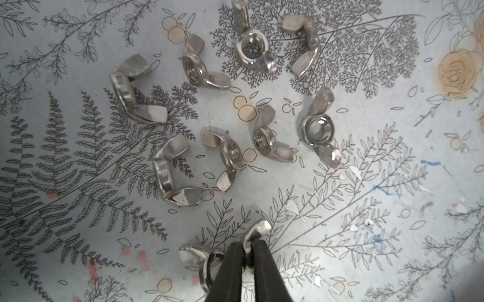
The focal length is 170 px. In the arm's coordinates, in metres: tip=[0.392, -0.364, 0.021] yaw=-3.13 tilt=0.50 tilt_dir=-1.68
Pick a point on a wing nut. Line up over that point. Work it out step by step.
Wing nut: at (204, 259)
Where the gripper would land: (244, 248)
Error right in the image ≈ -0.021 m
Error up in the image ≈ -0.003 m
Image right, in the arm's axes = (cos(yaw), sin(yaw)) = (cos(-3.13), sin(-3.13)) = (-1.000, -0.012)
Image up, in the arm's axes = (-sin(yaw), cos(yaw)) = (0.012, -1.000)
Move = error right * image right + error up * image up = -0.021 * (-1.000, -0.012) + (-0.003) * (0.012, -1.000) = (0.021, 0.003) m
Target = tip + move = (0.392, -0.364) + (0.021, 0.003) = (0.413, -0.361) m
Distance to move = sqrt(0.021^2 + 0.003^2) = 0.021 m
Lined up already (within 0.02 m)? 0.021 >= 0.02, so no
